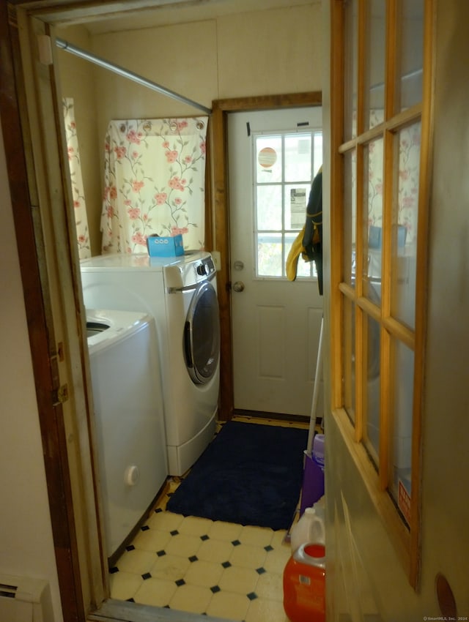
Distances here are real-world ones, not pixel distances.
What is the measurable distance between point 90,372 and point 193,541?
3.32 ft

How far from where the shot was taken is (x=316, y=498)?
2.05 meters

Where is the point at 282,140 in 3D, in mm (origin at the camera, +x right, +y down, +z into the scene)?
(290, -1028, 2963)

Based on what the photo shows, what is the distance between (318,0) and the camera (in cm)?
267

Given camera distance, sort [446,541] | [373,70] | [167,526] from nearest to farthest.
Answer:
1. [446,541]
2. [373,70]
3. [167,526]

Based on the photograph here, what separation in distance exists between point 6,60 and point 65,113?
1.53 meters

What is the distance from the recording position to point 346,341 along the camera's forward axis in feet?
3.76

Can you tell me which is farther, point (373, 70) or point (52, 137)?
point (52, 137)

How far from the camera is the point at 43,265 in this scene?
4.55 ft

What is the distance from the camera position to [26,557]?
1627 millimetres

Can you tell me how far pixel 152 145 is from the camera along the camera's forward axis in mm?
3037

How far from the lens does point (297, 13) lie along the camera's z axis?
8.94 feet

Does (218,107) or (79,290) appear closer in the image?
(79,290)

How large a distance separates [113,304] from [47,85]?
1.27 m

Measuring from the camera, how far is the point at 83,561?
1.60 m

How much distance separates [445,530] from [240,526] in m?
1.89

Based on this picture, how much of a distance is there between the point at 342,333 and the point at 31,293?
2.87 feet

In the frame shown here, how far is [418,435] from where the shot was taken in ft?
1.94

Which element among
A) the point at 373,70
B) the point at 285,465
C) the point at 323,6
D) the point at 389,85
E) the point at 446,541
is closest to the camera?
the point at 446,541

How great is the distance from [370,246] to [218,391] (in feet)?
7.32

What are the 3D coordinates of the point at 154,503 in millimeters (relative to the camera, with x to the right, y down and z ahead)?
(-395, 948, 2420)

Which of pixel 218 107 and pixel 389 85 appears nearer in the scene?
pixel 389 85

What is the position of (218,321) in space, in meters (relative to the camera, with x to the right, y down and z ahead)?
(-0.10, 0.06, 2.98)
